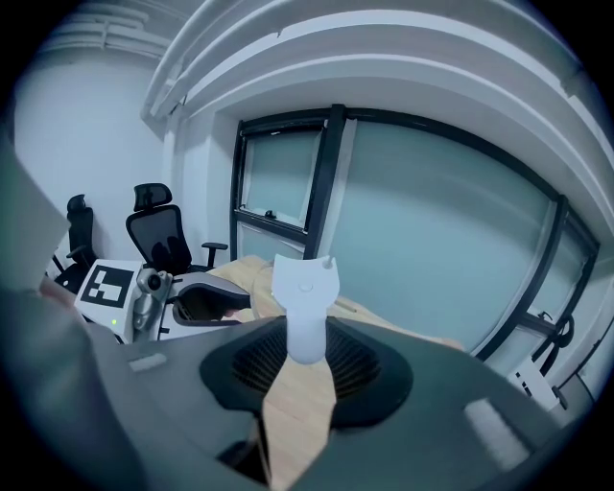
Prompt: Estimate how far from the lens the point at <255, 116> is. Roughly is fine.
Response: 90 centimeters from the camera.

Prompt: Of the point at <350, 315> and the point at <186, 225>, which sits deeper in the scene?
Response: I'd go with the point at <186, 225>.

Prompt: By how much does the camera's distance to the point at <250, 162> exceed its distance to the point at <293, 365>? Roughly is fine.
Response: 80 centimeters, approximately.

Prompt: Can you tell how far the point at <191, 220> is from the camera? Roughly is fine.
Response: The point at <191, 220> sits about 129 centimeters away.

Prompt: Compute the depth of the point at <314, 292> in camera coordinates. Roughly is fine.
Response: That's 11 centimeters.

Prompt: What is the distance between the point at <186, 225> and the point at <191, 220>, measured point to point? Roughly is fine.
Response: Looks like 22 centimeters.

